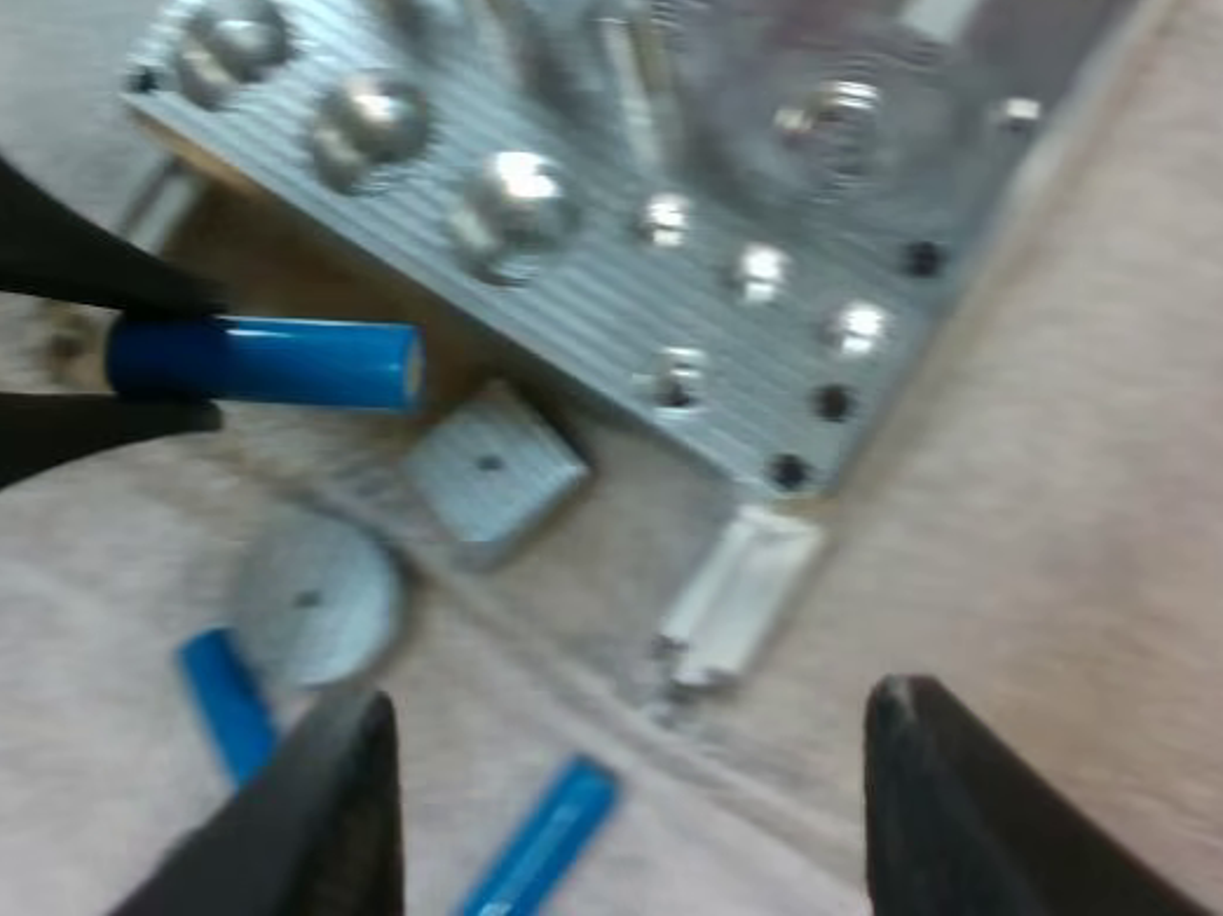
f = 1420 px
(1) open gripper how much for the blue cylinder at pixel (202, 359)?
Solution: 1.7 cm
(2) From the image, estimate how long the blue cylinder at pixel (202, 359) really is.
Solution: 6.5 cm
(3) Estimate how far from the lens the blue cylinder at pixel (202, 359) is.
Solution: 29.3 cm
